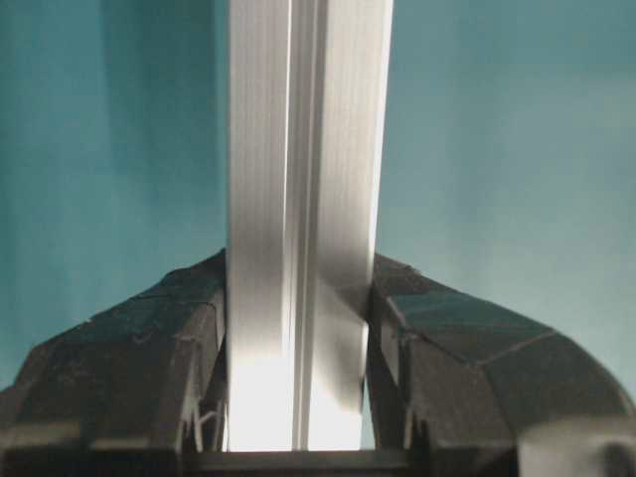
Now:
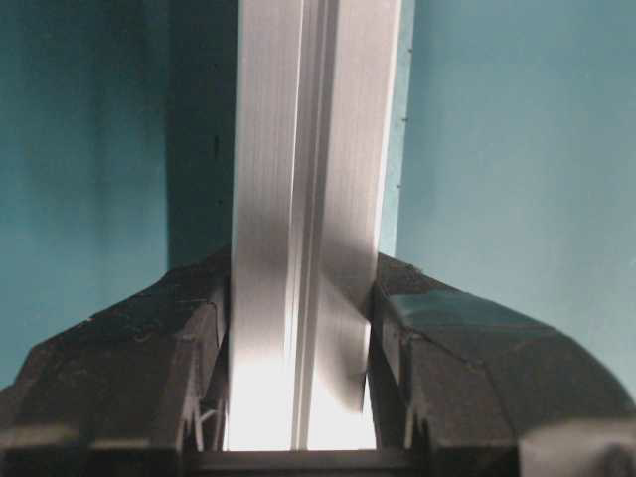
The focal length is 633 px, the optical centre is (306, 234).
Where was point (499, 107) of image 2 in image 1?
[422, 81]
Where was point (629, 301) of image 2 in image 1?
[506, 192]
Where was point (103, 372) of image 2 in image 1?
on the gripper
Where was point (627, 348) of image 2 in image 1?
[508, 221]
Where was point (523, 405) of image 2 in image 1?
on the gripper
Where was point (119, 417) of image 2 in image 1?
on the gripper
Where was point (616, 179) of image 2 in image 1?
[492, 120]
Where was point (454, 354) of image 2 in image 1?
on the gripper
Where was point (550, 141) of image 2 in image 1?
[452, 99]
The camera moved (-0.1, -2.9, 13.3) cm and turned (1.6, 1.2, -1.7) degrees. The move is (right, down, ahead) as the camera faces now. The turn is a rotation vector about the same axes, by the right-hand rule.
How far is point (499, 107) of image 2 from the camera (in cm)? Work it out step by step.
Match in image 1: (422, 81)
Lens distortion: small
With the camera's turn undone = (422, 81) rotated by (-1.6, -1.2, 1.7) degrees = (412, 103)
Disparity in x = 412 − 499 = -87 px
Pixels from centre = 412 − 306 = 106 px
Depth = (focal length × move right − pixels from centre × move ahead) ÷ disparity = (633 × (-0.1) − 106 × 13.3) ÷ (-87) = (-63.3 − 1409.8) ÷ (-87) = -1473.1 ÷ (-87) = 16.9 cm
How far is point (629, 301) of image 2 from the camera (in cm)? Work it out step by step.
Match in image 1: (506, 192)
Lens distortion: small
With the camera's turn undone = (506, 192) rotated by (-1.6, -1.2, 1.7) degrees = (492, 216)
Disparity in x = 492 − 629 = -137 px
Pixels from centre = 492 − 306 = 186 px
Depth = (focal length × move right − pixels from centre × move ahead) ÷ disparity = (633 × (-0.1) − 186 × 13.3) ÷ (-137) = (-63.3 − 2473.8) ÷ (-137) = -2537.1 ÷ (-137) = 18.5 cm
